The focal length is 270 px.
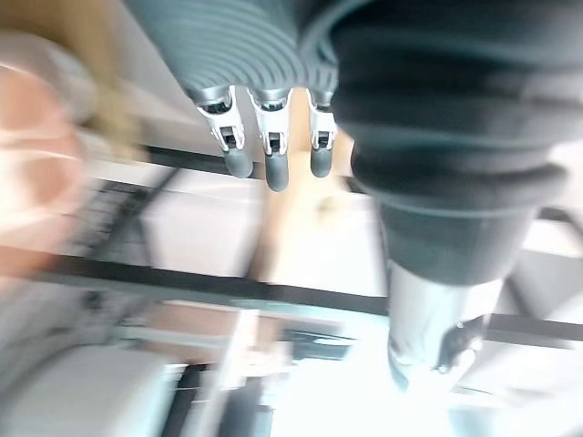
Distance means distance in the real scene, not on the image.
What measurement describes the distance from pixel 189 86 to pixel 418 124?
77 millimetres

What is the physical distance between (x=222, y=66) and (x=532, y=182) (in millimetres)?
87

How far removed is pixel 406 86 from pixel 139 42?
0.43 metres

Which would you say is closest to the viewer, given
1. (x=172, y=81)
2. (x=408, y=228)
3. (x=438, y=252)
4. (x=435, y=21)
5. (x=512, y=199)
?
(x=435, y=21)

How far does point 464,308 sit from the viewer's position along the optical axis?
0.14 metres

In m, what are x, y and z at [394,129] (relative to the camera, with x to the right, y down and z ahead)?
(0.021, -0.021, 0.060)

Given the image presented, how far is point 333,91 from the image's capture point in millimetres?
67

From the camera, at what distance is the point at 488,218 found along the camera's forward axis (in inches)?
2.95

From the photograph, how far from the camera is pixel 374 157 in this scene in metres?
0.07

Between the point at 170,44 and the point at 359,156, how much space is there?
6.5 centimetres

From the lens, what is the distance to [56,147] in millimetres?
321

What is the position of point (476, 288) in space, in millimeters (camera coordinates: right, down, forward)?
(85, 29, 130)

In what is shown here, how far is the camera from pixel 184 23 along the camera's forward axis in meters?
0.08

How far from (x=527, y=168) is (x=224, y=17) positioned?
8.5 cm

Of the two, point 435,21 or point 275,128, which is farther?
point 275,128

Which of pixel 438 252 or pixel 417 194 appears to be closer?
pixel 417 194

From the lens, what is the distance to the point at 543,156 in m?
0.06

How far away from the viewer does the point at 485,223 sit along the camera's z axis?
77 millimetres

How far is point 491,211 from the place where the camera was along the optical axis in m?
0.07

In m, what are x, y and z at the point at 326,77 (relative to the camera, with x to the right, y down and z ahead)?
(0.007, -0.038, 0.070)

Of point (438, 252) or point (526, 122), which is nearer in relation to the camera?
point (526, 122)

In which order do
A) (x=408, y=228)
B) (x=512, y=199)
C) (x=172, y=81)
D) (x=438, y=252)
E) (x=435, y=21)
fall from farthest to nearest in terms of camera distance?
(x=172, y=81)
(x=438, y=252)
(x=408, y=228)
(x=512, y=199)
(x=435, y=21)
